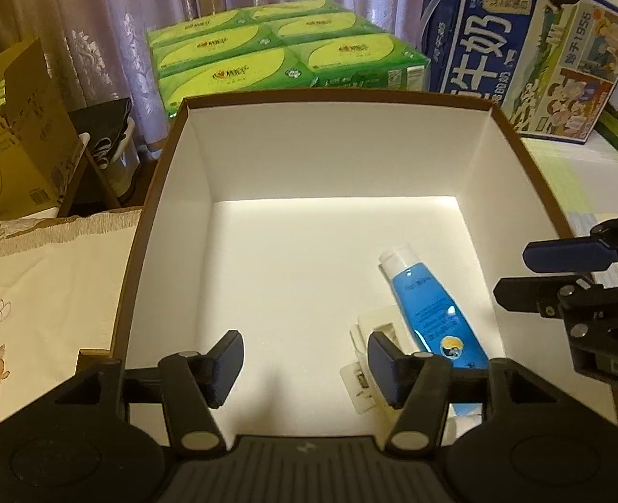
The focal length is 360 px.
Prompt: I want to know how far the surface at 331,309 is from the camera. Use m.
Response: 0.273 m

Prompt: please estimate depth for the surface at 187,30
Use m.
Response: 0.363 m

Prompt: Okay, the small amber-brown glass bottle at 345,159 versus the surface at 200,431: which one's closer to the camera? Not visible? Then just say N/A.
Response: N/A

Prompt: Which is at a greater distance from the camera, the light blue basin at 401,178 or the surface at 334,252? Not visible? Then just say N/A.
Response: N/A

Prompt: At which pixel can you see a blue milk carton, and how far away, in m? Not visible? Then just say N/A.
Response: 531,42, 0.285 m

Prompt: Report the depth value at the brown-rimmed white box at 156,196. Use m. Not visible? Then just say N/A.
Response: 0.192 m

Prompt: Is the surface at 148,307 nearer to the point the photo was taken from than the cream cloth at 17,292? Not visible? Then just say N/A.
Response: yes

